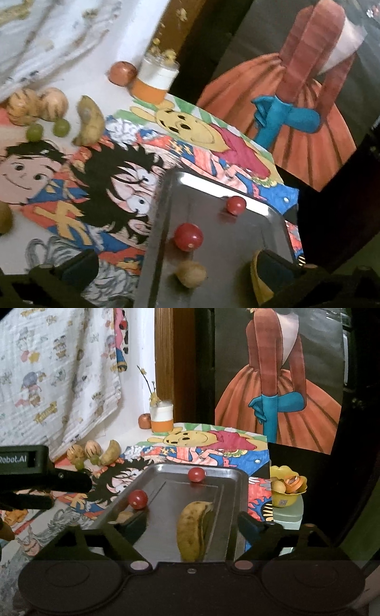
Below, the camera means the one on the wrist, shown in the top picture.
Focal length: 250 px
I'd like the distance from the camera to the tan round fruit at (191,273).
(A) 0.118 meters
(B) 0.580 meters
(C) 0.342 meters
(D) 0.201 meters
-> D
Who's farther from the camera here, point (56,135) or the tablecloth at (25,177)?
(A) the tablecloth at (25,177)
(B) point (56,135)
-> B
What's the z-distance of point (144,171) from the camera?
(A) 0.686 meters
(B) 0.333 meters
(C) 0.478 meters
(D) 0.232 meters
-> B
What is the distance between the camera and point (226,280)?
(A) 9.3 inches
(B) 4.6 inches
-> A
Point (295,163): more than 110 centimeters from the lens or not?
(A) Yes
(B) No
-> B
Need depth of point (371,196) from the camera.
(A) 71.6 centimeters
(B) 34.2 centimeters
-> A
